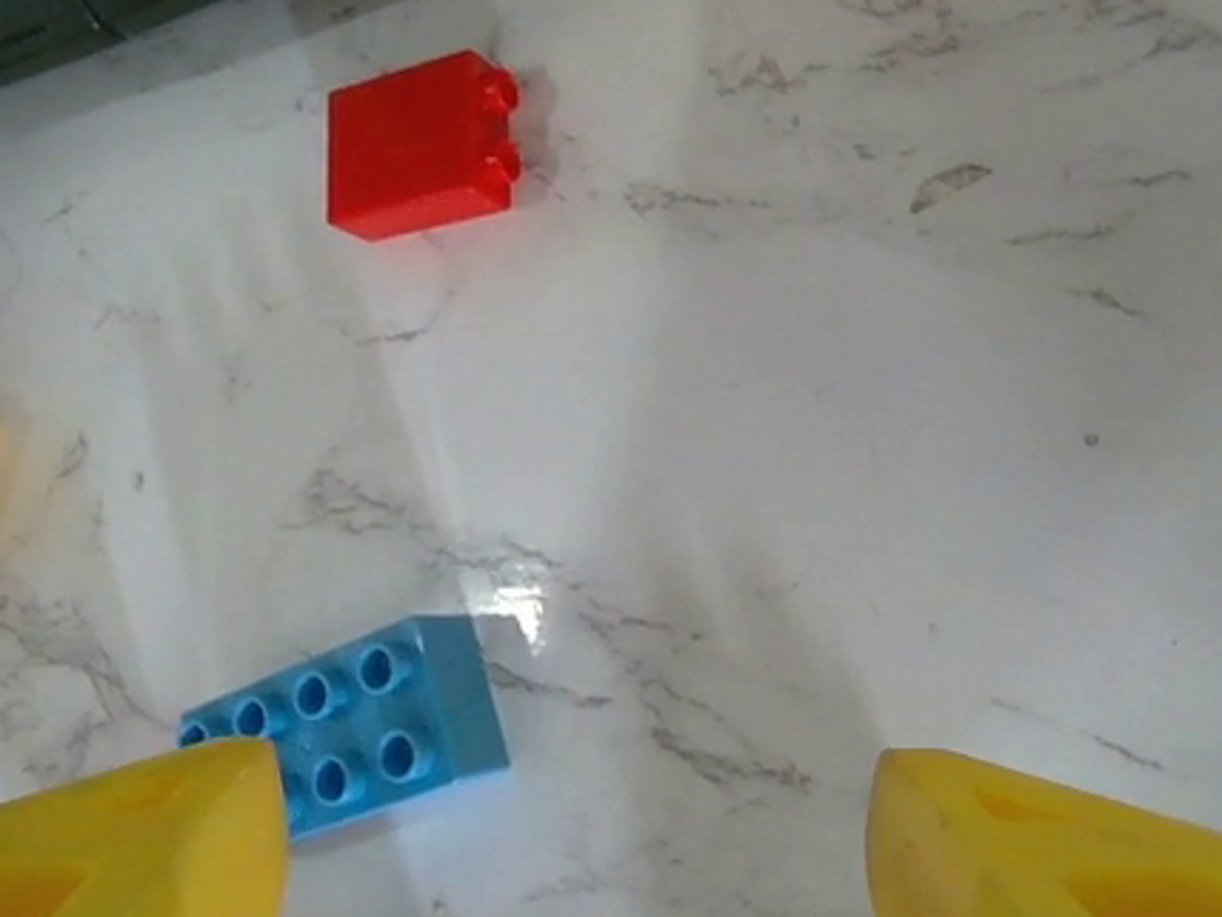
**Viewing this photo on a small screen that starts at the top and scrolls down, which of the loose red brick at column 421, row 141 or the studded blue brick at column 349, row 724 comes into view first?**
The loose red brick.

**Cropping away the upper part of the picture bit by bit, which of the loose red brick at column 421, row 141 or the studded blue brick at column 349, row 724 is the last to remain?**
The studded blue brick.

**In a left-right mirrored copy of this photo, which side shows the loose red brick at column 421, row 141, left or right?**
Right.

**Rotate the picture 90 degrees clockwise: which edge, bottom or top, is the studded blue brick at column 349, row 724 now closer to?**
Top.

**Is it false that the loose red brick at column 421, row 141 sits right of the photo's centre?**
Yes.

